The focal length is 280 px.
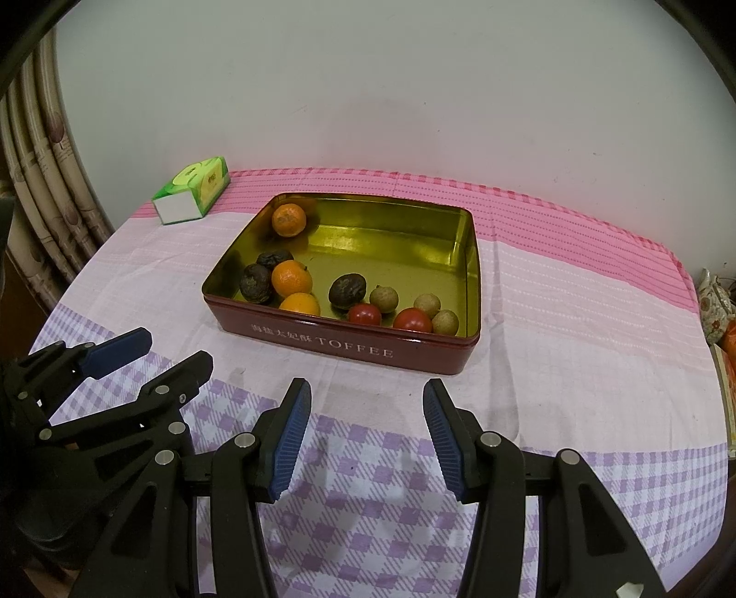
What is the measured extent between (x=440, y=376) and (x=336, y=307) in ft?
0.365

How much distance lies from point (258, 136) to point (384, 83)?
26.0 centimetres

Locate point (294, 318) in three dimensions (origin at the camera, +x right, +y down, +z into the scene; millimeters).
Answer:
(-53, 5, 209)

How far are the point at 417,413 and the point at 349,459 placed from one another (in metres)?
0.062

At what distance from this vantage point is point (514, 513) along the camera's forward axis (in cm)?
4.6

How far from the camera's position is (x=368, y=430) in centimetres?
19.7

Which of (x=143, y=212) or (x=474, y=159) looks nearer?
(x=474, y=159)

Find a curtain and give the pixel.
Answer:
(37, 193)

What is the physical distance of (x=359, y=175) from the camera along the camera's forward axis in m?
0.444

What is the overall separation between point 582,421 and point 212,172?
618 mm

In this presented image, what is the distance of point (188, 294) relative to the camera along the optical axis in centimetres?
29.0

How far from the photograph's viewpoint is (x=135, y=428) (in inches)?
3.12

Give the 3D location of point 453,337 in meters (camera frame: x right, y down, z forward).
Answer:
(0.060, 0.017, 0.188)

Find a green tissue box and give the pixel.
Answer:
[193, 189]

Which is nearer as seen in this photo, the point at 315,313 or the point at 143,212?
the point at 315,313

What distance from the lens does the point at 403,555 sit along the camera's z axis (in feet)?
0.449

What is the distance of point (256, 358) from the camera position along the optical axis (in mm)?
237

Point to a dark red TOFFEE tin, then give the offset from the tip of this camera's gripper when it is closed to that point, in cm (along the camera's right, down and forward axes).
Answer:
(350,352), offset (-1.3, -0.4, 9.7)

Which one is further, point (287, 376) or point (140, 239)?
point (140, 239)

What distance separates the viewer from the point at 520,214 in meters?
0.372
